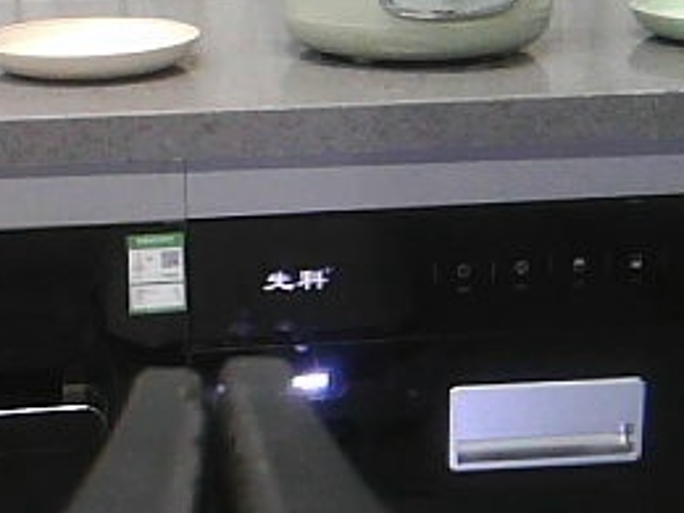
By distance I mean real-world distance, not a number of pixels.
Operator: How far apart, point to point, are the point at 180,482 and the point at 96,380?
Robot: 94.6 cm.
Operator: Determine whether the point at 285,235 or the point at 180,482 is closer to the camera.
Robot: The point at 180,482.
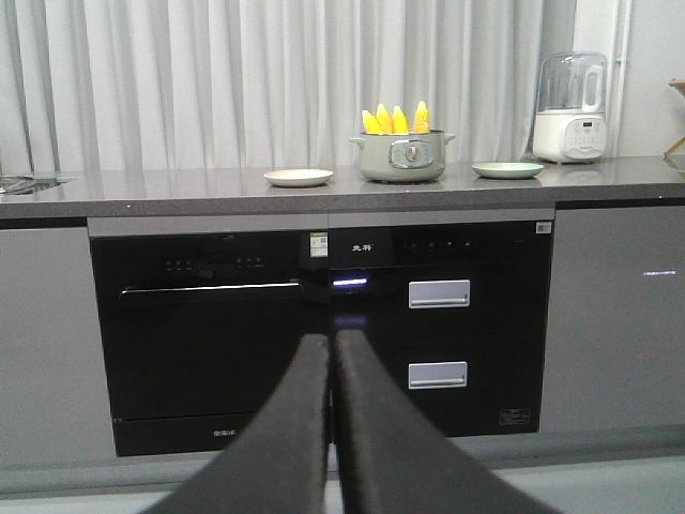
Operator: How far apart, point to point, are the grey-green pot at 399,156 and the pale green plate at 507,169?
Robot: 31.4 cm.
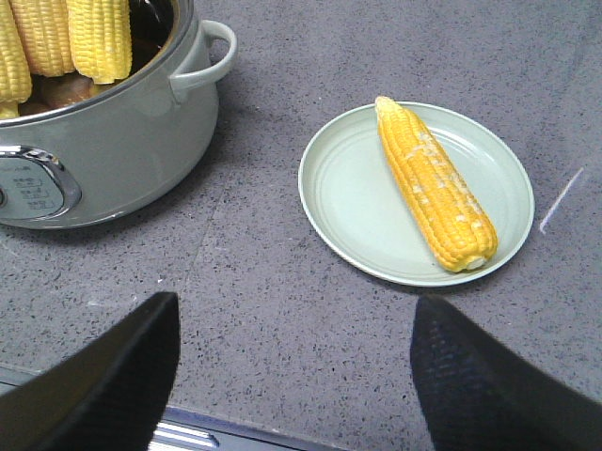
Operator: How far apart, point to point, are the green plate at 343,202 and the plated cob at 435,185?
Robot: 8.1 cm.
